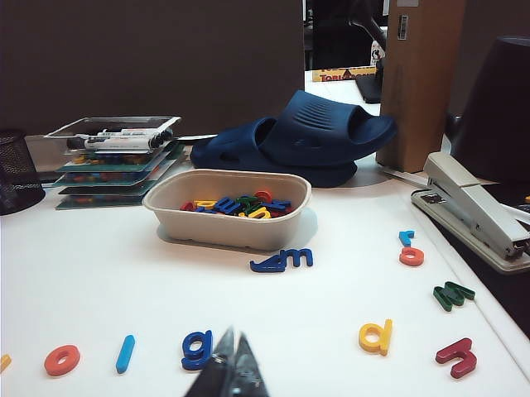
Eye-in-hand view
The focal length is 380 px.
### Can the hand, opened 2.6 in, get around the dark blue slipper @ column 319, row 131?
No

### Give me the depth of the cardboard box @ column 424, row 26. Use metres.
0.461 m, roughly.

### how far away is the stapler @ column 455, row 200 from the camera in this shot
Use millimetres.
406 mm, roughly.

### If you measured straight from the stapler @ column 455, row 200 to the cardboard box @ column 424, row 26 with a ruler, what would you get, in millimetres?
About 219 mm apart.

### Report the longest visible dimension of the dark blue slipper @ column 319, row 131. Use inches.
5.5 in end to end.

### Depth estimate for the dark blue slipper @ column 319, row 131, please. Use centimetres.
Approximately 50.0 cm.

